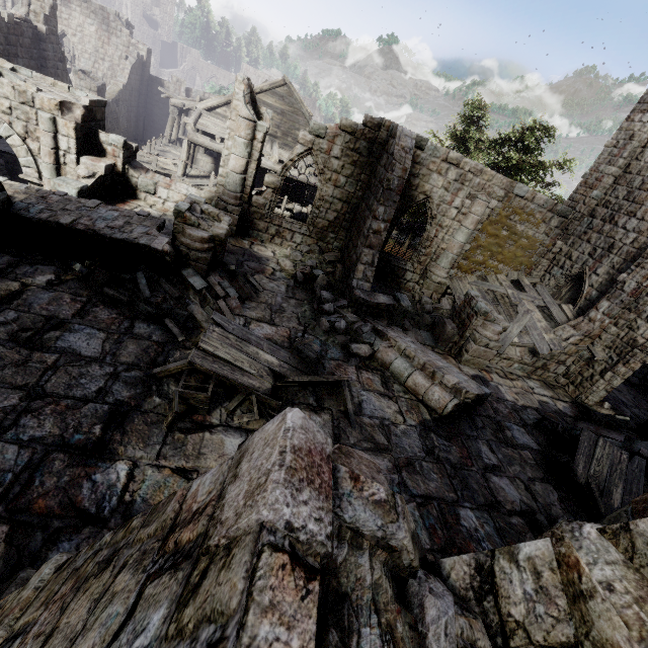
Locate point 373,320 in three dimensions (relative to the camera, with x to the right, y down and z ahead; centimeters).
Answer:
(161, -12, 1062)

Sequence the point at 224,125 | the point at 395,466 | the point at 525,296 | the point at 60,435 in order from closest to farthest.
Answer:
the point at 60,435, the point at 395,466, the point at 525,296, the point at 224,125

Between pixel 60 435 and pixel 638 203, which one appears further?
pixel 638 203

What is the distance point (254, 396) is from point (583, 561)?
5.50 metres

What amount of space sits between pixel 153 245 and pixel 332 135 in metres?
8.28

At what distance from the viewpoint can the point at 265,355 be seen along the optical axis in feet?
24.4

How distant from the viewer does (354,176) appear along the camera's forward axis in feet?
43.5

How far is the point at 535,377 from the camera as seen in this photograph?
1320 cm

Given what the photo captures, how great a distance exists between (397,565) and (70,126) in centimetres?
1486

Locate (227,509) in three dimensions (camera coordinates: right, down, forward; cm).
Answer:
(-35, 67, 118)

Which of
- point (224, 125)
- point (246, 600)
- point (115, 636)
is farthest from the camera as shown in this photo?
point (224, 125)

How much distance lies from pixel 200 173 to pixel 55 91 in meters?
8.71

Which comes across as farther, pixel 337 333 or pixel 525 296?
pixel 525 296

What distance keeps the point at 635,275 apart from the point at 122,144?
19153 millimetres

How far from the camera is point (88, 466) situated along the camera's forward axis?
4.77 m

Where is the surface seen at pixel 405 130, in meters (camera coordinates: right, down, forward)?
(2.82, -6.71, 11.22)

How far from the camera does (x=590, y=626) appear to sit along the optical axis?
57.6 inches

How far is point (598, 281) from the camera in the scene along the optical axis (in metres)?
13.3

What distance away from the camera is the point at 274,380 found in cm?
766

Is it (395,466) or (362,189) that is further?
(362,189)

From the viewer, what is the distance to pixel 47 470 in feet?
14.9

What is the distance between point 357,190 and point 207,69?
3042 inches

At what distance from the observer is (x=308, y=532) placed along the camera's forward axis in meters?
1.07
